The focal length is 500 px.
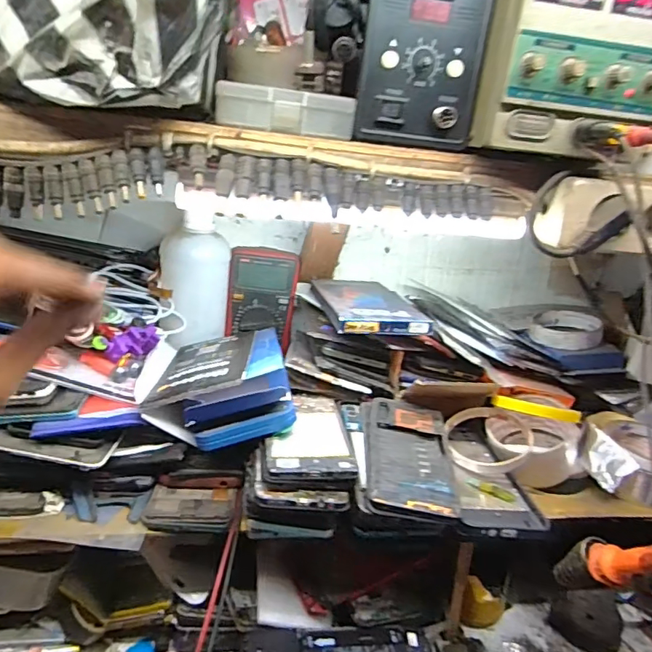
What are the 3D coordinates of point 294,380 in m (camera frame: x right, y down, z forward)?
(-0.034, 0.058, 0.533)

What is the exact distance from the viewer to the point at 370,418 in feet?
1.61

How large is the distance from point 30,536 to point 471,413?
16.30 inches

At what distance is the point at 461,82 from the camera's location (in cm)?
39.6

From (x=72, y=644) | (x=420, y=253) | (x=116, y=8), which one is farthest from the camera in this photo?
(x=420, y=253)

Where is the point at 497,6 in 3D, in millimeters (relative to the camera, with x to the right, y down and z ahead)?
(129, -240, 377)

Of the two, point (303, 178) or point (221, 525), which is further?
point (221, 525)

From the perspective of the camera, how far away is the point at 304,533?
41.1cm

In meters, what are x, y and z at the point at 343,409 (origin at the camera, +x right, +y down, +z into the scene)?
(0.018, 0.085, 0.514)

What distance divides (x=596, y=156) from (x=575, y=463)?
1.011 feet

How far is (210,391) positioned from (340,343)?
0.16 meters

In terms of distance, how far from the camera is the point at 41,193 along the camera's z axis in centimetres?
36.9

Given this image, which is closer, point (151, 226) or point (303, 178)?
point (303, 178)

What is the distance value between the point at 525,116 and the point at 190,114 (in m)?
0.26

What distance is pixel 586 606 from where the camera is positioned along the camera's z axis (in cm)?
53.0

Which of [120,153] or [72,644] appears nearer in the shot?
[120,153]

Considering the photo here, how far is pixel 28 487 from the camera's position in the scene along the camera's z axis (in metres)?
0.43

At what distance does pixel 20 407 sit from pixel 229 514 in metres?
0.19

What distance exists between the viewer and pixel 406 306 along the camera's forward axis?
1.812 feet

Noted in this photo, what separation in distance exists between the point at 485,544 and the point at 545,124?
1.545 ft

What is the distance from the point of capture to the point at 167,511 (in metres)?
0.42

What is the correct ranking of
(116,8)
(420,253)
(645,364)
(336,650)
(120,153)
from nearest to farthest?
(116,8) → (120,153) → (336,650) → (645,364) → (420,253)

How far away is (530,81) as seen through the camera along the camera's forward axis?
1.174ft
